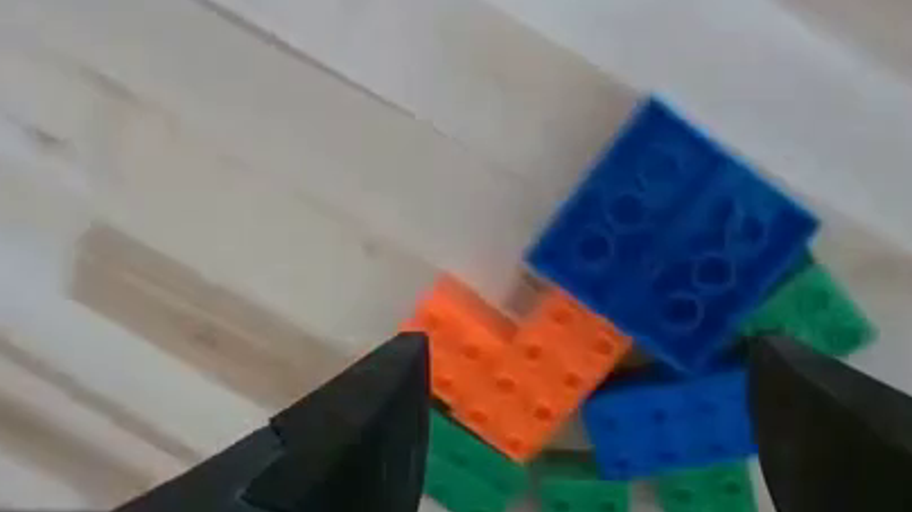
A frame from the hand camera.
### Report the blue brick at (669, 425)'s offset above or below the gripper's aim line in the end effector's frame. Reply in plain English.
The up/down offset of the blue brick at (669, 425) from the tool axis, in the gripper frame, is 3.4 inches down.

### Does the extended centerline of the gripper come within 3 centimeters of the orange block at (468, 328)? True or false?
false

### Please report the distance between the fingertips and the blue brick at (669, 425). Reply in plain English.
Measured at the fingertips, my distance to the blue brick at (669, 425) is 5.8 inches.

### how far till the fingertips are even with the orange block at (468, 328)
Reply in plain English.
In the pointing direction, the distance still to close between the jaws and the orange block at (468, 328) is 4.9 inches.

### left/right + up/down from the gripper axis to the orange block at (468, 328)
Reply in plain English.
Aligning the claw with the orange block at (468, 328) in the end effector's frame takes 1.0 inches left and 2.3 inches down.

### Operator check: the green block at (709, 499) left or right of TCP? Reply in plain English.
In the photo, the green block at (709, 499) is found to the right of the gripper.

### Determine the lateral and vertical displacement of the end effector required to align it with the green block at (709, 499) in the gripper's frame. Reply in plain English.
To line the gripper up with the green block at (709, 499) in its own frame, it should move 2.3 inches right and 4.6 inches down.

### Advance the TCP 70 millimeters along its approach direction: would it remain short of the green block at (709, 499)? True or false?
true

